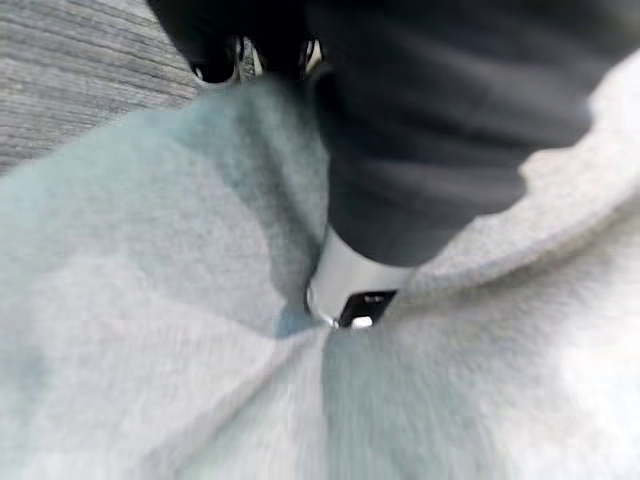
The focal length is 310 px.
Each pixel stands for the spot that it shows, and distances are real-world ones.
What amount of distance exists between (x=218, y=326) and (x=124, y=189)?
0.168ft

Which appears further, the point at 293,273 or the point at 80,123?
the point at 80,123

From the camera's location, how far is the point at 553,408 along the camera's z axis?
0.080 metres

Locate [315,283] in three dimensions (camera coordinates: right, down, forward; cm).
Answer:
(-0.3, 0.8, 9.3)

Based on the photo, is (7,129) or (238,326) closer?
(238,326)

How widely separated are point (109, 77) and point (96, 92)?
22 mm

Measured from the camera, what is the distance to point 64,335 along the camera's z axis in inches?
3.37

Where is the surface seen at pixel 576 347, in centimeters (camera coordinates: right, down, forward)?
(6.6, 2.4, 8.3)

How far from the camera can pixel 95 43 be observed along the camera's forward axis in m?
0.308

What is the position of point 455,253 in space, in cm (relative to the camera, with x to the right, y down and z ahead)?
(3.7, -0.1, 9.1)

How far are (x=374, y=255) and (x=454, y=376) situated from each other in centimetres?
4.1

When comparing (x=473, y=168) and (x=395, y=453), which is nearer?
(x=473, y=168)

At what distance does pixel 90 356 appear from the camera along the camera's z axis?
0.086 m

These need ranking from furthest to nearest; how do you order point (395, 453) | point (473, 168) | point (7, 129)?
1. point (7, 129)
2. point (395, 453)
3. point (473, 168)

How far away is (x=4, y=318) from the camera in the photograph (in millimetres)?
83

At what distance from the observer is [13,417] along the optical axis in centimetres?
7.8

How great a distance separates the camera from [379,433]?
8.5cm

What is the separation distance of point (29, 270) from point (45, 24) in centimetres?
34.3

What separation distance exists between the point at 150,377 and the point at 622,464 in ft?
0.394

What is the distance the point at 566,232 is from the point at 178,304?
113mm

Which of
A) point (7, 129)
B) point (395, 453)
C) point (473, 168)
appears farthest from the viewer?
point (7, 129)

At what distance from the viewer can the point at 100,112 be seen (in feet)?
1.011

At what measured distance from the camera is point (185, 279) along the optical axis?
0.305 ft
